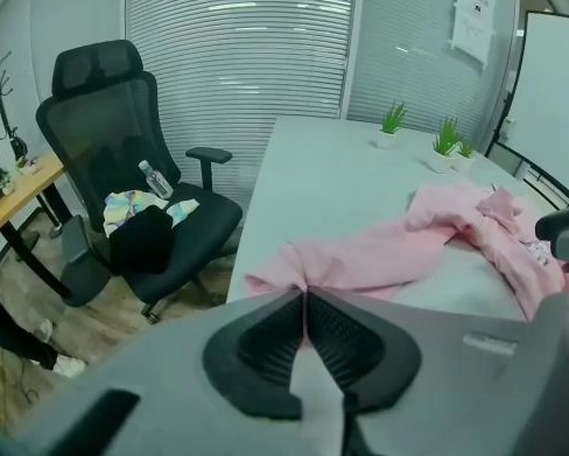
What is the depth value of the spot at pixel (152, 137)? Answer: about 62 cm
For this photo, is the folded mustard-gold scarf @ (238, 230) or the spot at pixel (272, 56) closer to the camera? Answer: This photo doesn't show any folded mustard-gold scarf.
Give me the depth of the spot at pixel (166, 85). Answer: about 60 cm
